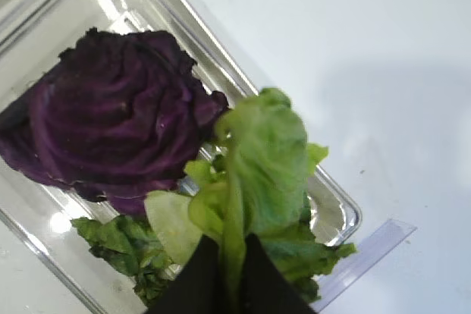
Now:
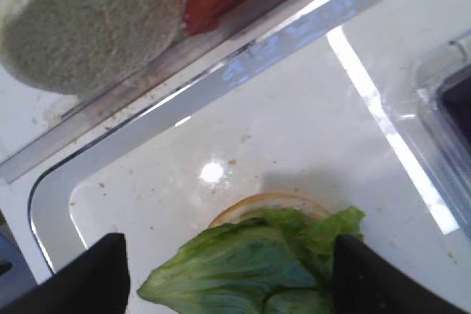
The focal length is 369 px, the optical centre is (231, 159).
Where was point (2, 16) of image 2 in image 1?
out of view
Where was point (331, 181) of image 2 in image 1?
out of view
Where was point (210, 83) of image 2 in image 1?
out of view
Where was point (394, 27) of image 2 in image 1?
out of view
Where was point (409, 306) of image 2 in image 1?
on the gripper
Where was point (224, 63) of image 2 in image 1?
out of view
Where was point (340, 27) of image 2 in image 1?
out of view
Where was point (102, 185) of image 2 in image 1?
out of view
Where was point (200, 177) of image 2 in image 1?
out of view
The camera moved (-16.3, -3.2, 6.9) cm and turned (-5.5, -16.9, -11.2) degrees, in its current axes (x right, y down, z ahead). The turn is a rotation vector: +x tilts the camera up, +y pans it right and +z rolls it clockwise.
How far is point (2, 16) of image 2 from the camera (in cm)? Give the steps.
Match in image 1: out of view, so can't triangulate
Depth by eye ≈ 14.7 cm
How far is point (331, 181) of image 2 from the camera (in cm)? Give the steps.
Match in image 1: out of view, so can't triangulate
Depth by eye ≈ 20.5 cm
